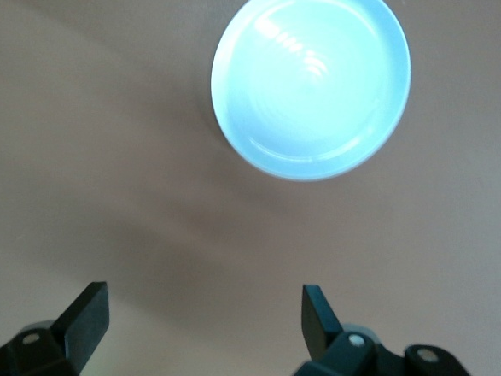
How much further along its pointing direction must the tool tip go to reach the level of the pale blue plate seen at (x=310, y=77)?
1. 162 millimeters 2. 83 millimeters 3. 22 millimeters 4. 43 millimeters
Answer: 1
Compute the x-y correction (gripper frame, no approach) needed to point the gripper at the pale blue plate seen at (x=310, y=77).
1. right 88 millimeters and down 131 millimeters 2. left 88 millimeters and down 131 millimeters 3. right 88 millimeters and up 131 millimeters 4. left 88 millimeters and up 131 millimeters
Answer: 3
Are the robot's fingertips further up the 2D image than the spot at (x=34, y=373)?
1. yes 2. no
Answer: 1
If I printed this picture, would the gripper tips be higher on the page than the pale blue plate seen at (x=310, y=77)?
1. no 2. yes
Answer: 1
